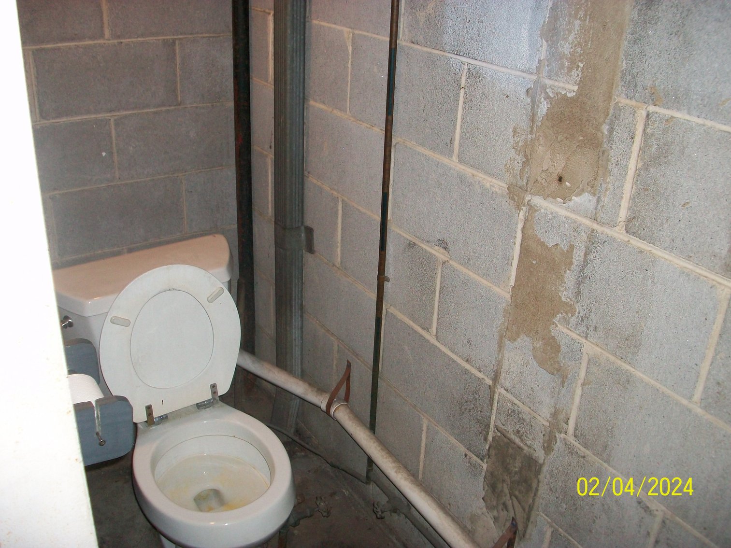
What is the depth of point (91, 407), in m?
0.972
